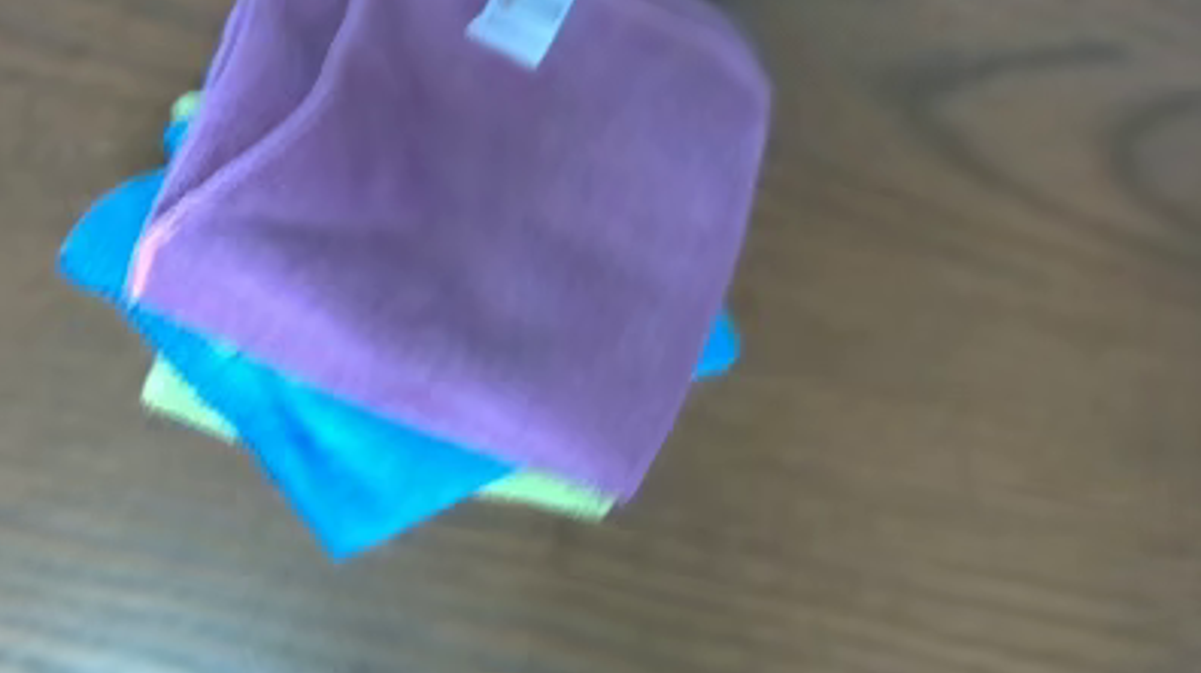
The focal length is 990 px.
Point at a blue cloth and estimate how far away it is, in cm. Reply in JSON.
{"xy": [368, 474], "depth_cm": 27.3}
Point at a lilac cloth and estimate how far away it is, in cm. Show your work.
Location: (450, 219)
Opposite edges: (212, 70), (734, 259)
Size in pixels = √((734 - 212)² + (259 - 70)²) = 555 px
Physical size ≈ 14.4 cm
Depth = focal length × physical size / size in pixels = 990 × 14.4 / 555 = 25.7 cm
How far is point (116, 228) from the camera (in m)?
0.25
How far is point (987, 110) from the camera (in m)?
0.37
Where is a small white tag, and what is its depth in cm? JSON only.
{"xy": [532, 1], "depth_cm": 25.9}
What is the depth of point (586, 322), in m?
0.26
